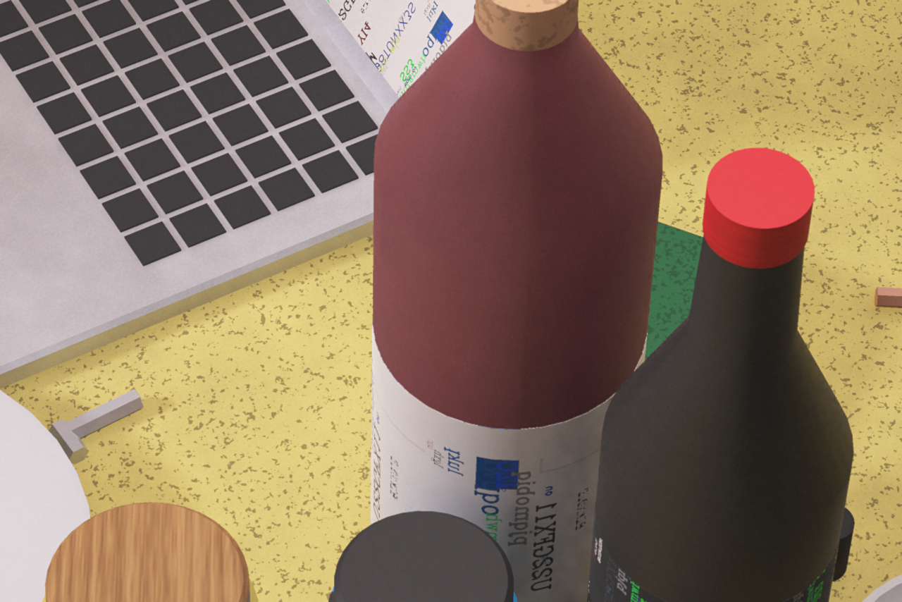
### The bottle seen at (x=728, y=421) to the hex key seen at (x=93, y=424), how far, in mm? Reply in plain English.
342 millimetres

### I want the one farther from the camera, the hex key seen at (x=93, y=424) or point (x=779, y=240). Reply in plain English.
I think the hex key seen at (x=93, y=424).

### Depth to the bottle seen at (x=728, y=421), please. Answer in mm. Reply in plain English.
About 1061 millimetres.

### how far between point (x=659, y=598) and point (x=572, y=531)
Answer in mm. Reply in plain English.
That's roughly 90 millimetres.

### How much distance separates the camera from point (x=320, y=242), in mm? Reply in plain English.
Around 1383 millimetres.

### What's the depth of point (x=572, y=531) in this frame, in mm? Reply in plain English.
It's roughly 1195 millimetres from the lens.

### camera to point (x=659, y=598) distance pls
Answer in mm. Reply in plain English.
Close to 1110 millimetres.

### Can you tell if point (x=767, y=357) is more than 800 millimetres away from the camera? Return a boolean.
True

